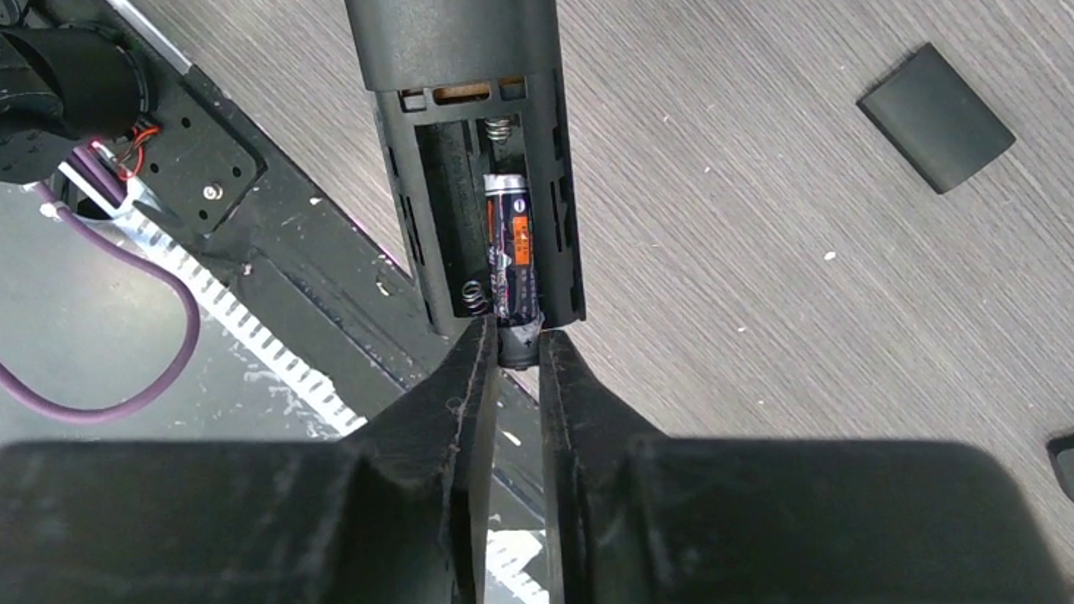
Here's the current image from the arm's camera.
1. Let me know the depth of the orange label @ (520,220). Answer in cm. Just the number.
13.5
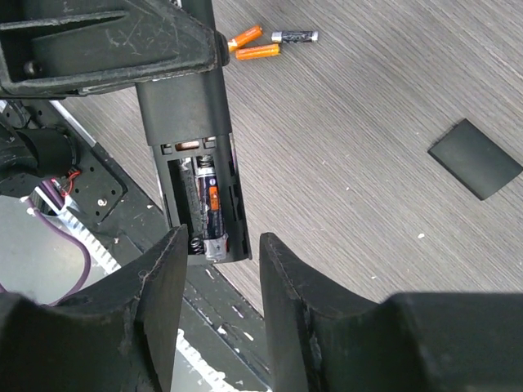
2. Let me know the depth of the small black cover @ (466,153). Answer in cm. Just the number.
30.0
